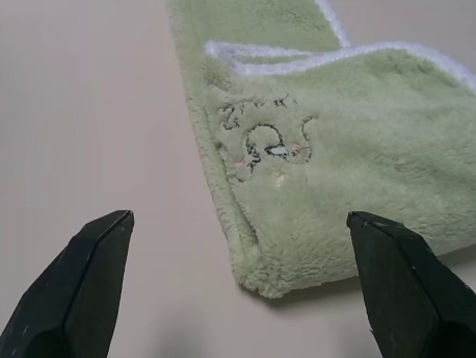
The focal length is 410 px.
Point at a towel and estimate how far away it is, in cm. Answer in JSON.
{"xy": [318, 127], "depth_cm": 20.1}
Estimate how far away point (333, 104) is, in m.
0.210
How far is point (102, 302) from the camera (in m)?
0.100
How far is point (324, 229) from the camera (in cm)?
17.1
